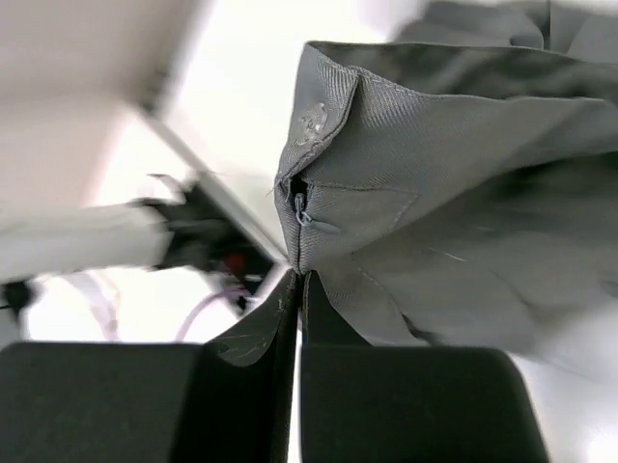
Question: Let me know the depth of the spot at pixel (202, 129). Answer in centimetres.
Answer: 54.8 centimetres

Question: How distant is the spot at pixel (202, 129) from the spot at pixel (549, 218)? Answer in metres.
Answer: 0.452 metres

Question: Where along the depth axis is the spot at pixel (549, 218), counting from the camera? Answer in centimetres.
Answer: 31.2 centimetres

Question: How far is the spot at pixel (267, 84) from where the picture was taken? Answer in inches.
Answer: 19.1 inches

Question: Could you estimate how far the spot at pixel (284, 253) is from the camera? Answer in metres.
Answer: 0.507 metres

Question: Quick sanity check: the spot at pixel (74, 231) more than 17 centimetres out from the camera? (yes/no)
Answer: yes

